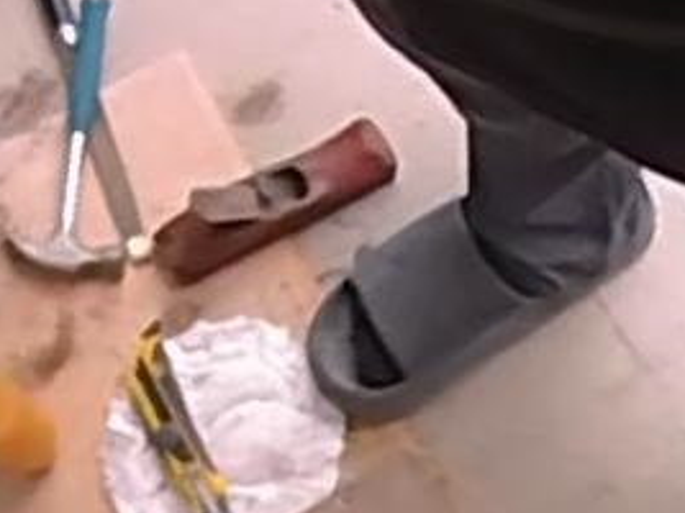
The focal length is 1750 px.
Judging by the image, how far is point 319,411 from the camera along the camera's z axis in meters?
1.28

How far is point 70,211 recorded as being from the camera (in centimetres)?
135.6

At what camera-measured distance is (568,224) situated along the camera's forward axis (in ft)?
3.89

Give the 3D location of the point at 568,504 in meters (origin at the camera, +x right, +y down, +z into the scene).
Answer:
(0.160, 0.176, 1.239)

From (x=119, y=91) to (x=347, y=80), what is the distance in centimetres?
18.1

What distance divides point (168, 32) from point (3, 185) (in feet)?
0.58

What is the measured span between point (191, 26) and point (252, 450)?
1.170 ft

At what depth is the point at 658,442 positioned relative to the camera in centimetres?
124.6

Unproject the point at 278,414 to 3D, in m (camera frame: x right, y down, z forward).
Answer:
(-0.046, 0.114, 1.271)

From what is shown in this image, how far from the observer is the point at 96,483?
1.29m

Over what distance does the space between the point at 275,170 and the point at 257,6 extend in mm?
154

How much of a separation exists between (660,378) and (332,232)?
26.9 cm

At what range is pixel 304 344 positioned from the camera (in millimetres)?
1290

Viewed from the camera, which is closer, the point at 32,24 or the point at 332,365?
the point at 332,365

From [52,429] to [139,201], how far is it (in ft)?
0.62

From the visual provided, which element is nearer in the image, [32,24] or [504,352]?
[504,352]

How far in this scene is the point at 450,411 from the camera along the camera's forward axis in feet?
4.18

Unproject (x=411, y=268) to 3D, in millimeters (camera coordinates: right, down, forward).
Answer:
(49, 8, 1246)

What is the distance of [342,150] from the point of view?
1.34 m

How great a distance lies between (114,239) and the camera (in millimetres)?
1340
